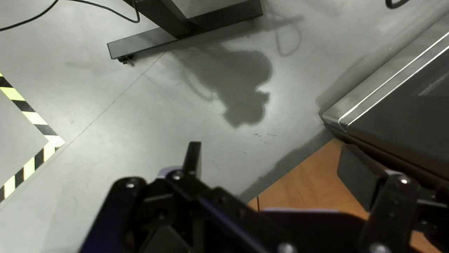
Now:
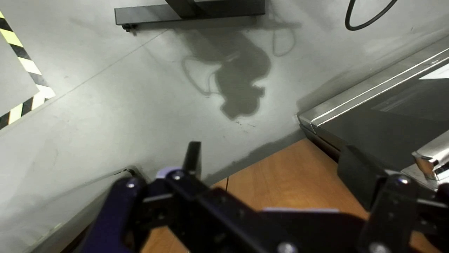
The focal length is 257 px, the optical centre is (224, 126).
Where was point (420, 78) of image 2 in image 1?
out of view
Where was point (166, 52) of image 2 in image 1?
[167, 76]
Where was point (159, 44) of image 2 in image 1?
[159, 69]
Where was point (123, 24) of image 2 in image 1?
[119, 57]
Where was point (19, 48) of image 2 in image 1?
[22, 102]
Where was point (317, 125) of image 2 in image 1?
[348, 124]
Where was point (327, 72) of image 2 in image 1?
[342, 62]
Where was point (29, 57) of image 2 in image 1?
[33, 109]
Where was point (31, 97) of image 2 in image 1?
[41, 149]
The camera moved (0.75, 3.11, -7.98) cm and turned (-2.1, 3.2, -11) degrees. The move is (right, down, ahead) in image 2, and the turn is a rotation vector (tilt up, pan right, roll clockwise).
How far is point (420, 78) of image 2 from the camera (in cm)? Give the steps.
Match in image 1: out of view, so can't triangulate
Depth ~ 67.0 cm
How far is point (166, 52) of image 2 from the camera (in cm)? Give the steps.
Match in image 1: (167, 76)
Lens distortion: small
Corrected for the turn = (167, 76) rotated by (2.1, -3.2, 11) degrees = (163, 54)
Disparity in x = 163 - 166 = -3 px, too small to triangulate
Depth ~ 113.7 cm
